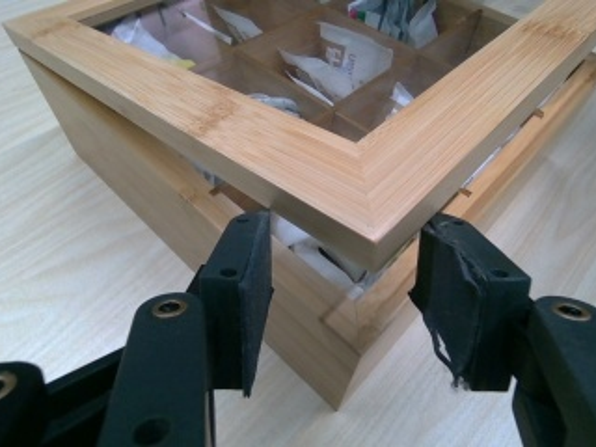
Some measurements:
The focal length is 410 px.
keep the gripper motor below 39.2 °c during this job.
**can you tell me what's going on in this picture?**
a black two-fingered gripper is at the corner of a slightly open wooden box with a clear-topped lid and small packets in its compartments.

**how far is the point at (19, 73) from the lid located at (328, 168) in real life
Reply in plain English.**
Somewhere around 339 millimetres.

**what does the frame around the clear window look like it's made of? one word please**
wood

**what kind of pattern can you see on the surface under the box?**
it has a pale, streaky wood grain pattern.

**For this image, determine the depth of the point at (563, 216). Reply in plain English.**
245 millimetres.

**how far away is the lid located at (328, 168) from the camera in this shot
Reply in plain English.**
95 millimetres, roughly.

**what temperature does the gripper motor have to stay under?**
it has to stay under 39.2 °c.

